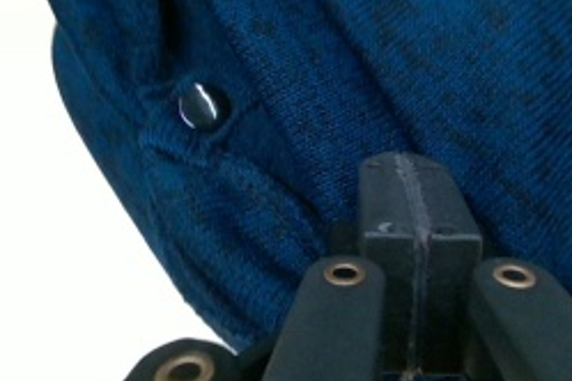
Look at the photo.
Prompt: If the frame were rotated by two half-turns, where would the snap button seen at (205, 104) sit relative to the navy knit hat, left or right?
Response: left

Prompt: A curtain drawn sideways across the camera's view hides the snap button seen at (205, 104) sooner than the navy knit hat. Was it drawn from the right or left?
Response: left

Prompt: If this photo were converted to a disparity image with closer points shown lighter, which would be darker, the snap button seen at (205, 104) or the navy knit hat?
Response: the snap button

